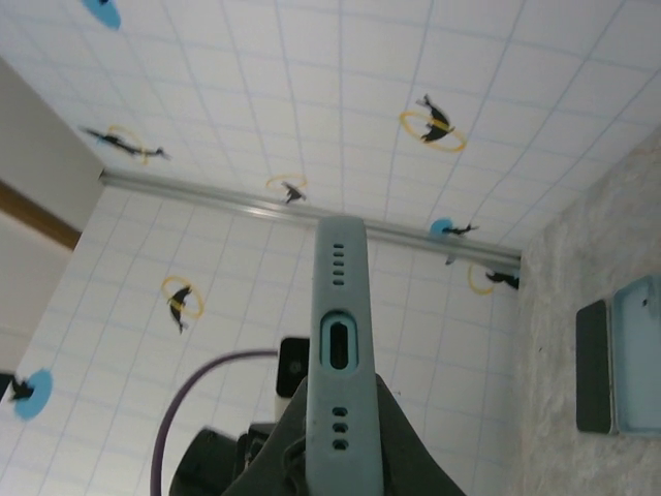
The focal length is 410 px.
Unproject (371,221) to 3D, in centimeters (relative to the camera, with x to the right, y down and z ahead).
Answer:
(7.9, -5.8, 87.0)

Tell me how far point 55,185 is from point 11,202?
212mm

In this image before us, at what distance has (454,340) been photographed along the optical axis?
80.8 cm

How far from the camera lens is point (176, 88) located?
61.8 cm

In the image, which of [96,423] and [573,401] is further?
[96,423]

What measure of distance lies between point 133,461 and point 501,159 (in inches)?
32.55

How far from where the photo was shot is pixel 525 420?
62.0 centimetres

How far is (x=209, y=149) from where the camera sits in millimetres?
760

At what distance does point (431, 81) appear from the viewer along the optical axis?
0.490 metres

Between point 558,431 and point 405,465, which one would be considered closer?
point 405,465

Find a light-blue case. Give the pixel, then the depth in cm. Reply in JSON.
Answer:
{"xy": [638, 357], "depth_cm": 39.3}

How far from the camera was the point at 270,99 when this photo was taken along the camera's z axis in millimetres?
592

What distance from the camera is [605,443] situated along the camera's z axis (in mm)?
419

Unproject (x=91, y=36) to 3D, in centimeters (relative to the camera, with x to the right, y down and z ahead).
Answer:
(-33.9, -29.5, 55.7)

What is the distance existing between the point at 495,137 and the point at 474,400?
1.615ft

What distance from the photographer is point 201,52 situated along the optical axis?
0.536 metres

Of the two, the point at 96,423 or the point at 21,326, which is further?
the point at 21,326

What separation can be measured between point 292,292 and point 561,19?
0.641 m
